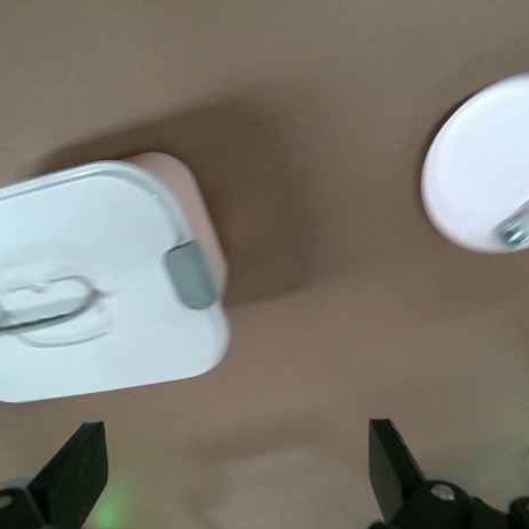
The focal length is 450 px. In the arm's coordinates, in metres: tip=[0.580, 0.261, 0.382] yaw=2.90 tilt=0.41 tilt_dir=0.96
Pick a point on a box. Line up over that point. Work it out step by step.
Box: pixel (59, 294)
Going straight down, the gripper lands at: (305, 156)
Offset right in the image ≈ -0.231 m
Offset up in the image ≈ -0.101 m
Image right, in the arm's axes = (cos(yaw), sin(yaw)) = (cos(2.90), sin(2.90)) = (-0.971, 0.239)
Image up, in the arm's axes = (-sin(yaw), cos(yaw)) = (-0.239, -0.971)
Move = offset right × image right + offset up × image up = -0.231 × (-0.971, 0.239) + (-0.101) × (-0.239, -0.971) = (0.248, 0.043) m
Target = tip + move = (0.580, 0.261) + (0.248, 0.043) = (0.828, 0.304) m
Distance to move = √(0.248² + 0.043²) = 0.252 m
Lined up before the move (within 0.02 m)? 0.252 ≥ 0.02, so no
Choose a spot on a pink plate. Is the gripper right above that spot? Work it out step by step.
Pink plate: pixel (519, 159)
Going straight down, the gripper lands at: (305, 156)
Offset right in the image ≈ 0.225 m
Offset up in the image ≈ 0.005 m
Image right, in the arm's axes = (cos(yaw), sin(yaw)) = (cos(2.90), sin(2.90)) = (-0.971, 0.239)
Image up, in the arm's axes = (-sin(yaw), cos(yaw)) = (-0.239, -0.971)
Move = offset right × image right + offset up × image up = 0.225 × (-0.971, 0.239) + 0.005 × (-0.239, -0.971) = (-0.220, 0.049) m
Target = tip + move = (0.580, 0.261) + (-0.220, 0.049) = (0.360, 0.310) m
Distance to move = √((-0.220)² + 0.049²) = 0.225 m
Lined up (within 0.02 m)? 0.225 ≥ 0.02, so no
